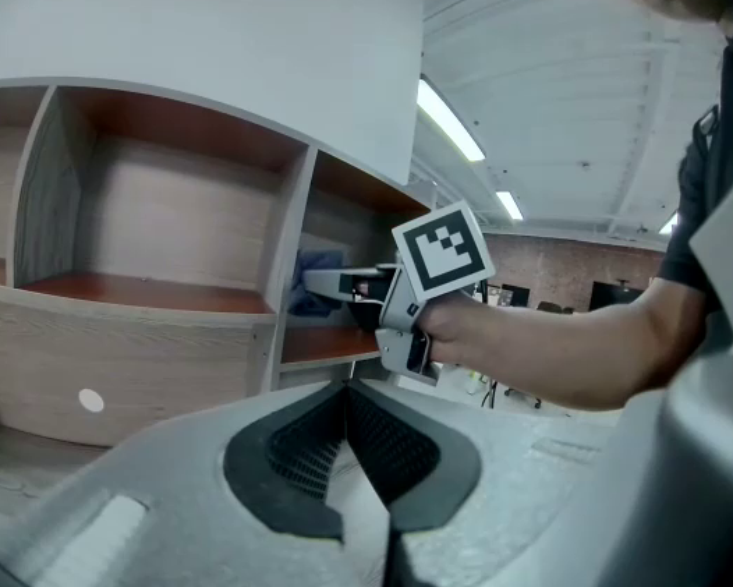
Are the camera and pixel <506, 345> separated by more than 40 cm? No
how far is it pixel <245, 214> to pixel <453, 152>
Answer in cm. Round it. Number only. 310
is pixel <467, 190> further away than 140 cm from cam Yes
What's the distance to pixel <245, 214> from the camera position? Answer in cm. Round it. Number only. 29
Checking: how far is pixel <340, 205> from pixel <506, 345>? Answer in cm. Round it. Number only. 37
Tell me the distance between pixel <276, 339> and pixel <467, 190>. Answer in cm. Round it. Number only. 421
